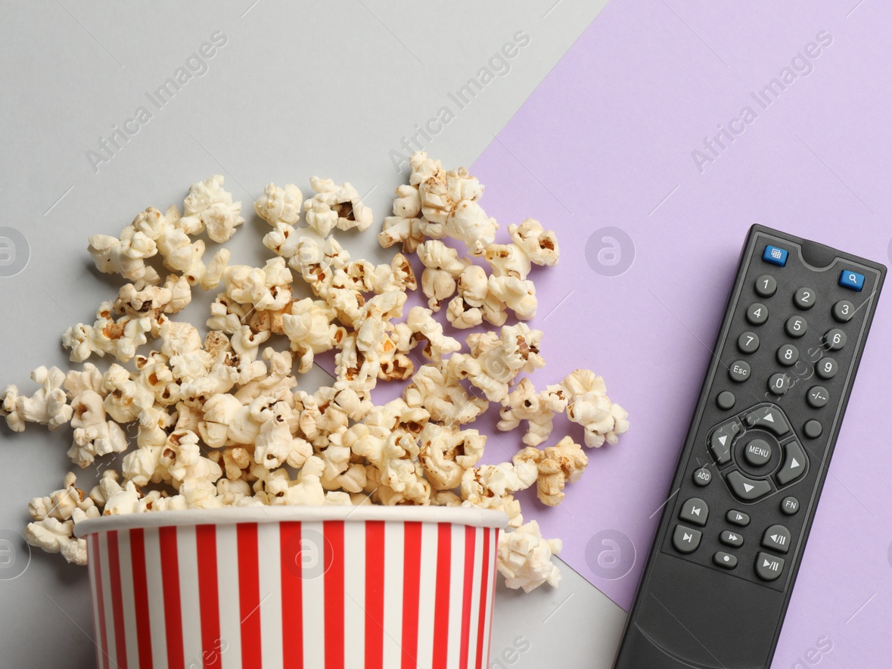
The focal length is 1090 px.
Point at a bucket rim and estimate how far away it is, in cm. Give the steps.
Pixel: (295, 516)
Opposite edges: (77, 523), (501, 512)
Size in pixels = sqrt((501 - 77)^2 + (523 - 512)^2) = 424 px
True size: about 12.9 cm
Distance from the camera = focal length * true size / size in pixels = 1090 * 12.9 / 424 = 33.2 cm
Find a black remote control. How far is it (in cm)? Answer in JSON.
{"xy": [749, 482], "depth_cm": 44.0}
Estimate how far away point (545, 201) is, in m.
0.473
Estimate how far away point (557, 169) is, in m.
0.474
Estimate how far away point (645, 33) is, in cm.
48.0
